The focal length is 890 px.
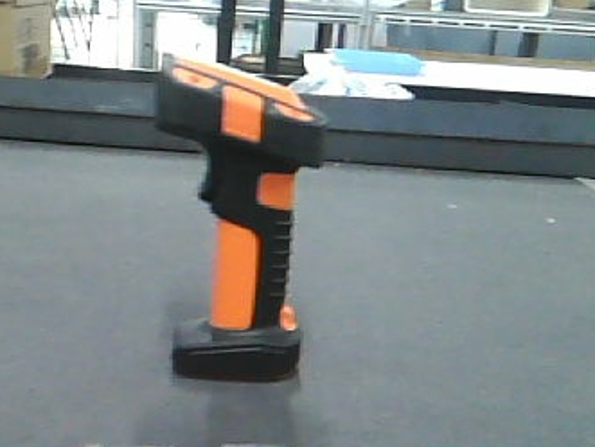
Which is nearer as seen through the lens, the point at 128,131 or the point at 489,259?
the point at 489,259

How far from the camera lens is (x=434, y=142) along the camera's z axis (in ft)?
3.449

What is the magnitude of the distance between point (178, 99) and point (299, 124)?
6.0 centimetres

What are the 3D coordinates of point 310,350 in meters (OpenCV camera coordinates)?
(0.008, 0.081, 0.559)

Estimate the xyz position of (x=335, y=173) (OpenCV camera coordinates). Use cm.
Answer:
(4.3, -5.7, 104.1)

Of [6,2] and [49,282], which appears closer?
[49,282]

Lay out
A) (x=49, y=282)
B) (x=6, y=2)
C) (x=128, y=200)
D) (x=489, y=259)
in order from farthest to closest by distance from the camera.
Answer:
1. (x=6, y=2)
2. (x=128, y=200)
3. (x=489, y=259)
4. (x=49, y=282)

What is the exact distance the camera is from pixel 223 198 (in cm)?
44.5

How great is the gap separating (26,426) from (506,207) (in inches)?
24.21

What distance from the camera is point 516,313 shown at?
25.54 inches

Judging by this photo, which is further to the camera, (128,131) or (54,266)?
(128,131)

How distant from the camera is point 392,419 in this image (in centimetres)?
48.5

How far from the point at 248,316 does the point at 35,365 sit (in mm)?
135

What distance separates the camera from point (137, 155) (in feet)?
3.425

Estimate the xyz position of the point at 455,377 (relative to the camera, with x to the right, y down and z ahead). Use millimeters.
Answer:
(94, 93, 540)

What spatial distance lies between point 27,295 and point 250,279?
22.1cm

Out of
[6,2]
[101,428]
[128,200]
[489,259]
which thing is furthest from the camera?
[6,2]

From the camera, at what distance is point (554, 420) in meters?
0.500

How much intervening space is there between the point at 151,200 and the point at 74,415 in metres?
0.426

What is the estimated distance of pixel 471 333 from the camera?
0.607 metres

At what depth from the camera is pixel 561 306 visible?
67.4 centimetres

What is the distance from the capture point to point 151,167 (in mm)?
990

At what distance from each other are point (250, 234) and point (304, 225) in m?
0.380
